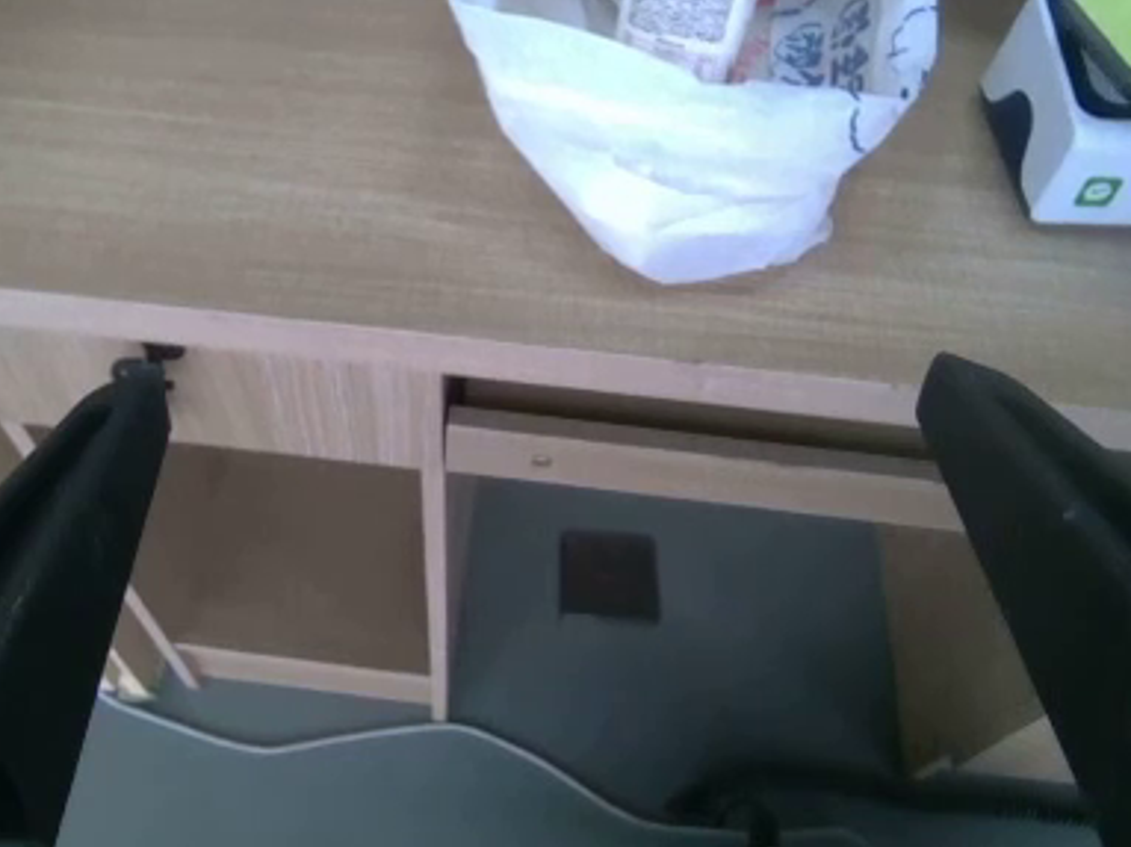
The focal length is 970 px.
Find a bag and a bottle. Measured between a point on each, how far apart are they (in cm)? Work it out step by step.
Bag: pixel (689, 166), depth ≈ 41.6 cm
Bottle: pixel (695, 33), depth ≈ 42.9 cm
Offset across the image ≈ 6.4 cm
Depth offset = 42.9 - 41.6 = 1.3 cm
Straight-line distance = √(offset across the image² + depth offset²) = √(6.4² + 1.3²) = 6.5 cm
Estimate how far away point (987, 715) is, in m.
0.839
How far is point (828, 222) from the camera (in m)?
0.456
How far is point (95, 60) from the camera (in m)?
0.521
